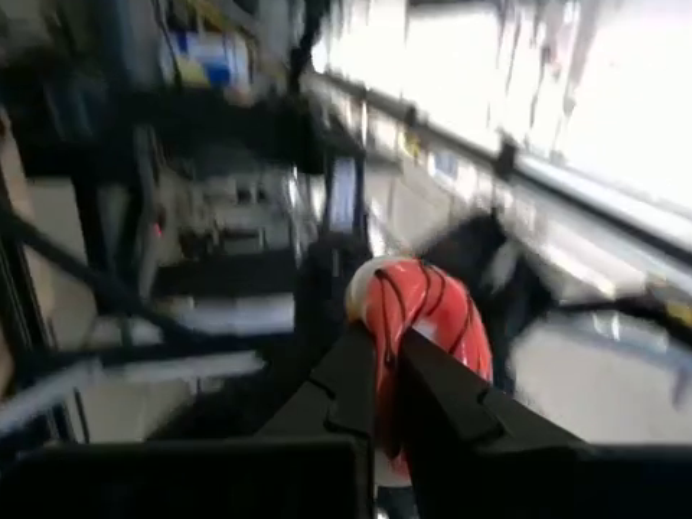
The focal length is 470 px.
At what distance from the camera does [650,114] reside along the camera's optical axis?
6.950ft

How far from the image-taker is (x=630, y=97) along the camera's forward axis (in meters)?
2.21

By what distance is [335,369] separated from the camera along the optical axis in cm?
8.0

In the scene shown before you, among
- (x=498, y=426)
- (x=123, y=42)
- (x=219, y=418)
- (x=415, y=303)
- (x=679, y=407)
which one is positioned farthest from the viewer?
(x=679, y=407)

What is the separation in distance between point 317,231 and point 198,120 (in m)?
0.26

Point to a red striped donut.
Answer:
(408,320)

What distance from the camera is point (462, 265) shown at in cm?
22.7

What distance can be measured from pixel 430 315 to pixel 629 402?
100.51 inches

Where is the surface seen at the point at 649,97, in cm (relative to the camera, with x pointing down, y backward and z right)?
(-74.2, -212.2, 138.8)

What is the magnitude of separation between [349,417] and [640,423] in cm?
258.9

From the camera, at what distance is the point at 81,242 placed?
0.99m

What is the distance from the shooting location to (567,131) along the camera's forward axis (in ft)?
8.43

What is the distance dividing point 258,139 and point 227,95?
5.7 cm

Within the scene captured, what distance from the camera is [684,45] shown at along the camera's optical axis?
6.457 feet

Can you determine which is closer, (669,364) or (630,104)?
(669,364)

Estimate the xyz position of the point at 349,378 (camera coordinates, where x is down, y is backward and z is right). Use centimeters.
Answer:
(2.0, -7.7, 0.1)

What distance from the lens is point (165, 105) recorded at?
51.3cm

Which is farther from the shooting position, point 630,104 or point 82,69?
point 630,104
